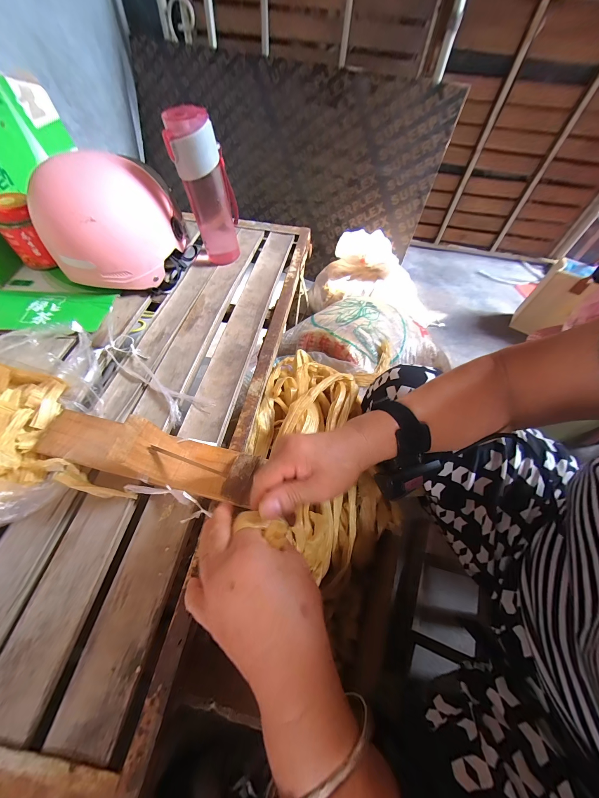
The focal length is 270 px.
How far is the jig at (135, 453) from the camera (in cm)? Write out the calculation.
Edge pixels: (48, 425), (252, 480)
Actual span ≈ 22.5 cm
Span in the image = √((252 − 48)² + (480 − 425)²) = 211 px
Distance = focal length × actual span / span in the image = 270 × 22.5 / 211 = 28.8 cm
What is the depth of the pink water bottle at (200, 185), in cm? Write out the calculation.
Edge pixels: (178, 105), (234, 261)
Actual span ≈ 29.3 cm
Span in the image = √((234 − 178)² + (261 − 105)²) = 166 px
Distance = focal length × actual span / span in the image = 270 × 29.3 / 166 = 47.7 cm
